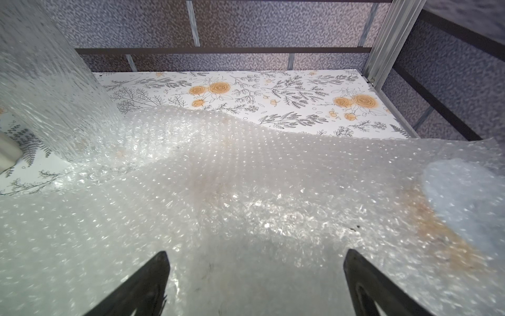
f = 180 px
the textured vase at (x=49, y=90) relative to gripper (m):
0.200 to the left, 0.067 up, 0.116 forward
